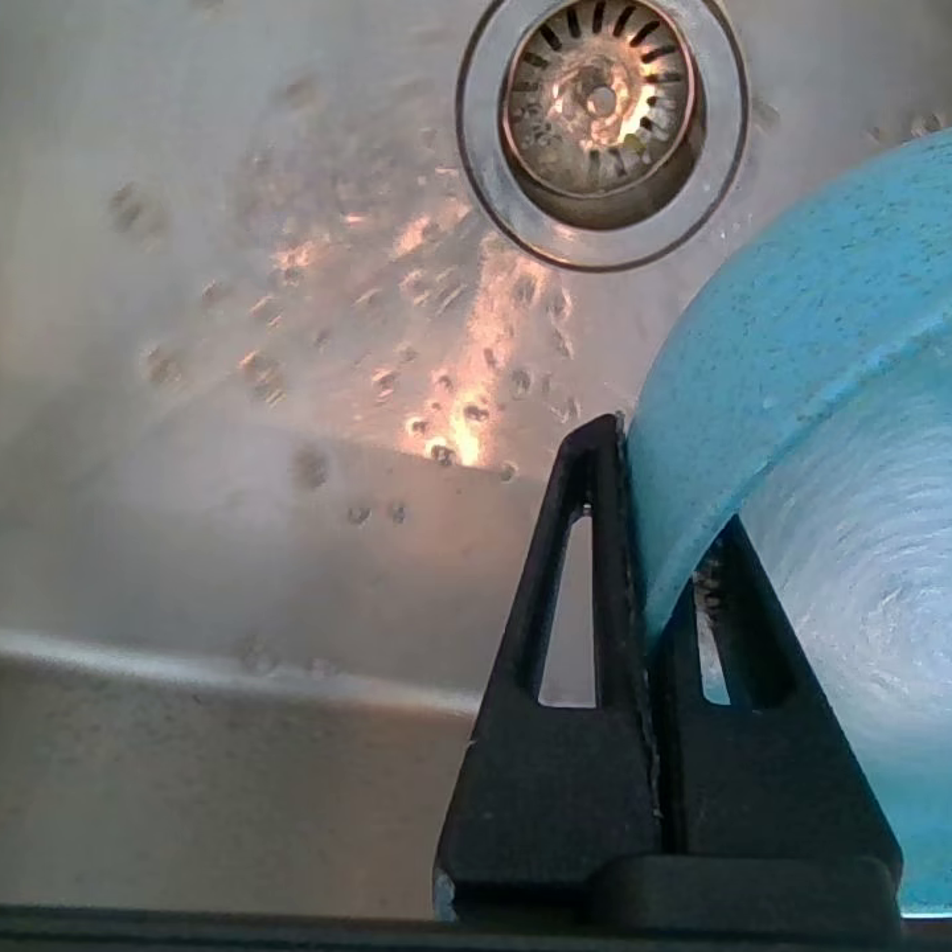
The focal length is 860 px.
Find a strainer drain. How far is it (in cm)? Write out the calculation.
Location: (602, 130)
Endpoints: (504, 114), (694, 114)
Span in pixels = 694 - 504 = 190 px
Physical span: about 7.5 cm
Distance from the camera = focal length * physical span / span in pixels = 860 * 7.5 / 190 = 33.9 cm
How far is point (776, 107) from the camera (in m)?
0.342
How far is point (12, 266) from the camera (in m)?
0.301
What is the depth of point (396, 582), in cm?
38.0
